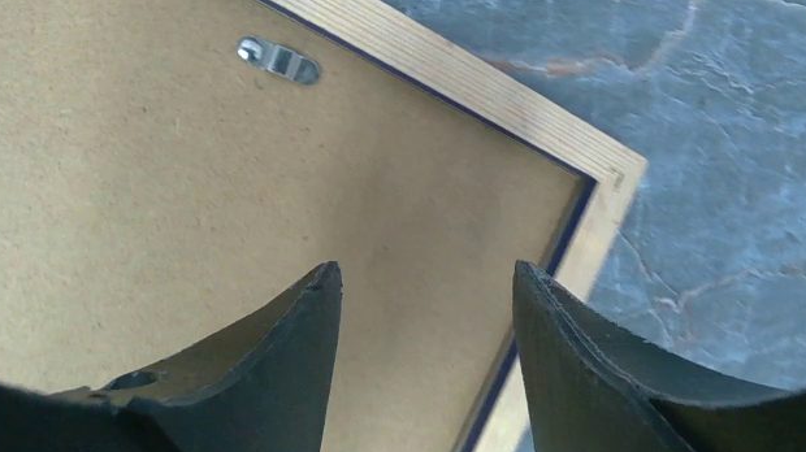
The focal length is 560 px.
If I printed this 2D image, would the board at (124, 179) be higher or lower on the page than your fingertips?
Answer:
higher
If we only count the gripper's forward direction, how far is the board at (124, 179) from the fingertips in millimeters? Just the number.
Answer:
23
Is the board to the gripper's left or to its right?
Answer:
left
